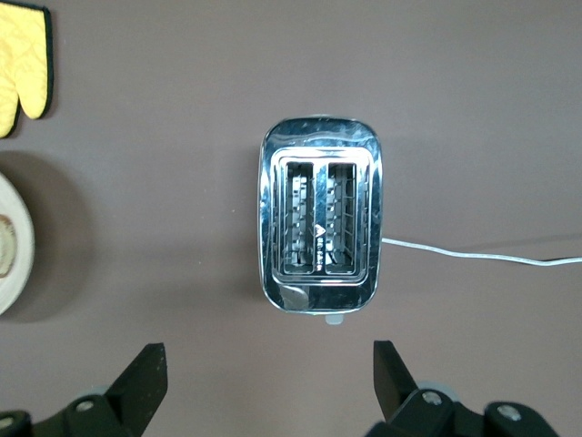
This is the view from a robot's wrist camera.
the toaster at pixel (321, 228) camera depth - 43.8 centimetres.
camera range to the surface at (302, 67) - 59.7 centimetres.
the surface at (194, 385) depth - 64.6 centimetres.
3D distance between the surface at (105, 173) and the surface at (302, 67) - 38.7 centimetres.
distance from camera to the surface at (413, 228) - 62.1 centimetres.
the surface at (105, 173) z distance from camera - 61.3 centimetres.
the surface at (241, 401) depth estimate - 64.9 centimetres.
